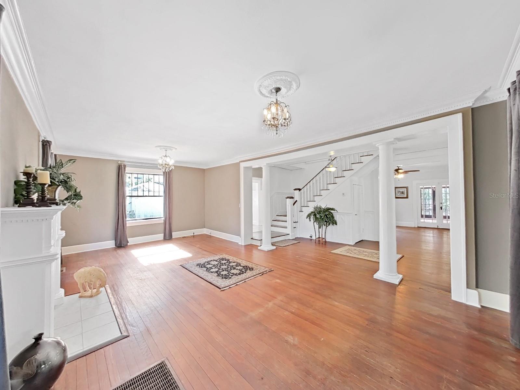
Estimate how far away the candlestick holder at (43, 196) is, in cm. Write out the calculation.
Edge pixels: (43, 183), (43, 206)
Real size ≈ 20.5 cm
Apparent size = 206 - 183 = 23 px
Focal length ≈ 210 px
Depth = focal length × real size / apparent size = 210 × 20.5 / 23 = 187.2 cm
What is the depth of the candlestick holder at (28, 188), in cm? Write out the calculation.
Edge pixels: (31, 172), (26, 206)
Real size ≈ 30.2 cm
Apparent size = √((31 - 26)² + (206 - 172)²) = 34 px
Depth = focal length × real size / apparent size = 210 × 30.2 / 34 = 186.5 cm
